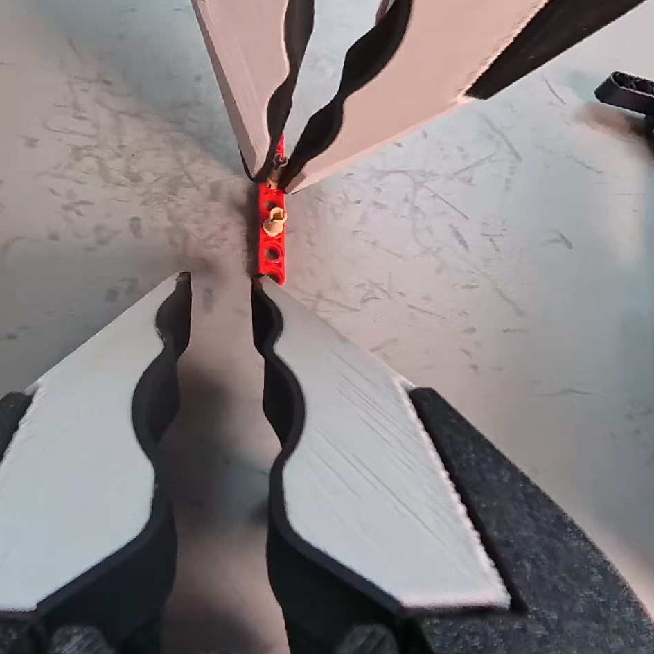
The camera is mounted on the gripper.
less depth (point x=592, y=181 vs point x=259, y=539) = point x=259, y=539
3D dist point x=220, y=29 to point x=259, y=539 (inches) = 5
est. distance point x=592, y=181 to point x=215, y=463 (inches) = 7
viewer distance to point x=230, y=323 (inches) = 6
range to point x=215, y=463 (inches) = 6
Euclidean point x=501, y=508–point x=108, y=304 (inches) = 5
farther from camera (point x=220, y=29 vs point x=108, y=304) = point x=108, y=304
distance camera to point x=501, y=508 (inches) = 3
